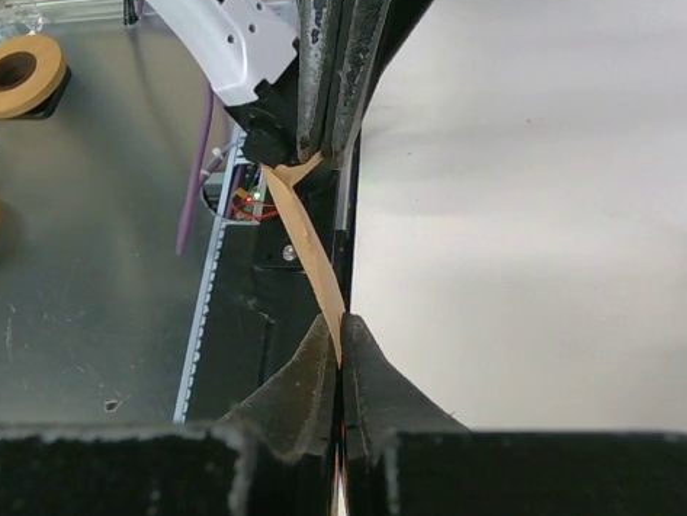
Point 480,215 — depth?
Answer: 0.510 m.
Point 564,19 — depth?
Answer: 0.602 m.
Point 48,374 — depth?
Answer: 0.503 m.
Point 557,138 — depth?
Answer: 0.534 m.
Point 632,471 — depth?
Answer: 0.032 m.
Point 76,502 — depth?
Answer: 0.031 m.
